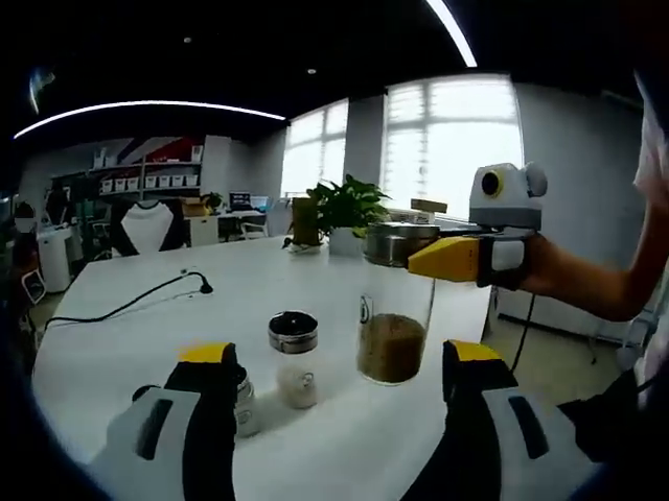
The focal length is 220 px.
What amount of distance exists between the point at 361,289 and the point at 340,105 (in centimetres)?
335.7

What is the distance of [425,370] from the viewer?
0.30 m

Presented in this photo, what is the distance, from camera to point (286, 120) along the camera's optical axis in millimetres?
3901

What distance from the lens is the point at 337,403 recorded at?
0.23 meters

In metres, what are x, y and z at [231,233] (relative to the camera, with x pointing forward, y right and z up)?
(3.636, -1.991, 0.275)

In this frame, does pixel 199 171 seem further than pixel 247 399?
Yes

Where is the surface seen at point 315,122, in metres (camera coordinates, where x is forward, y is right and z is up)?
(3.421, -0.464, 2.225)

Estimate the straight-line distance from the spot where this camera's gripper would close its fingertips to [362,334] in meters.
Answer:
0.03

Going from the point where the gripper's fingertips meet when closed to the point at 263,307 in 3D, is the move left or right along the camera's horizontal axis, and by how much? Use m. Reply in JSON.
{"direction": "left", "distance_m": 0.176}

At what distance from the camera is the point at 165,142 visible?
3.22m

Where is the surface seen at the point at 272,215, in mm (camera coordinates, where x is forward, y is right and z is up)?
(1797, -588, 280)

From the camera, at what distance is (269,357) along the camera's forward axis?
0.31 m

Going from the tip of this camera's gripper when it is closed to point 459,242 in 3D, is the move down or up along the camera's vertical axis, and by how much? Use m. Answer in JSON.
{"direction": "up", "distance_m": 0.054}

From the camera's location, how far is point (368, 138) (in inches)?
105.28

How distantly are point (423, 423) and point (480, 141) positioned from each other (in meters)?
2.46

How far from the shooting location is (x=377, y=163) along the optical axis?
2631mm

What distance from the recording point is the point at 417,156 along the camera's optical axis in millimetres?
2313

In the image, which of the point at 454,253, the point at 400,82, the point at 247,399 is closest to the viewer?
the point at 454,253

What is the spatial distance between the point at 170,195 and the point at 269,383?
16.202 feet

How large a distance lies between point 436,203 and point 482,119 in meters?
1.22

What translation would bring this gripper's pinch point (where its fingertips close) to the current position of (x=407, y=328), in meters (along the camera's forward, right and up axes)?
(0.009, 0.046, -0.002)

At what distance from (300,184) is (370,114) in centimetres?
182.3

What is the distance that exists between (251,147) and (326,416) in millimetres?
5941

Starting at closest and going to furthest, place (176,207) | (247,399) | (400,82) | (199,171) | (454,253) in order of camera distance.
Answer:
(454,253), (247,399), (176,207), (400,82), (199,171)

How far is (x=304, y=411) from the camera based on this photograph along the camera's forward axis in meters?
0.21

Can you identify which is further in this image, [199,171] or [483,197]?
[199,171]

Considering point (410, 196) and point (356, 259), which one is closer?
point (356, 259)
